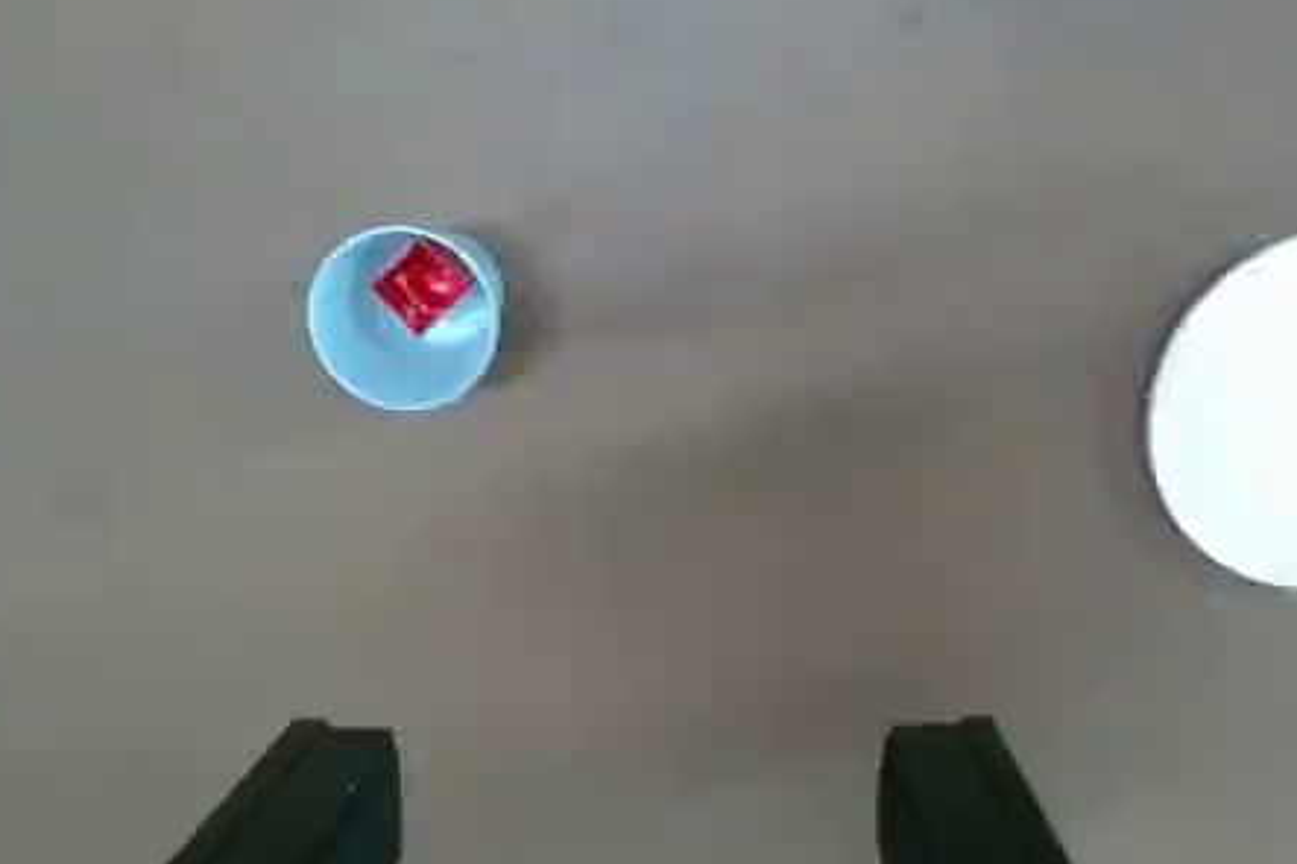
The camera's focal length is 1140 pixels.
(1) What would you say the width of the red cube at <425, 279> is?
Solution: Roughly 1.4 in.
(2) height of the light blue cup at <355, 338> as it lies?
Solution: Roughly 3.0 in.
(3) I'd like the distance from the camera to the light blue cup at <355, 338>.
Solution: Roughly 18.9 in.
